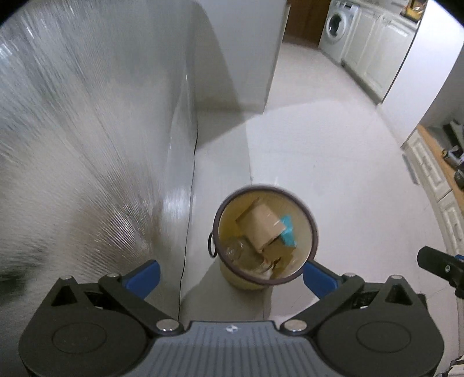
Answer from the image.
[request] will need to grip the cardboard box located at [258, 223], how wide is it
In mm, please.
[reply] 91 mm.
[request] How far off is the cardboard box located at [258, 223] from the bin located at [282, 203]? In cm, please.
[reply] 9.2 cm.
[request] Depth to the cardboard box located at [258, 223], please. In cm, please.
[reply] 54.5 cm.
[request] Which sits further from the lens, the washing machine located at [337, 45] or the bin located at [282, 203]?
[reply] The washing machine.
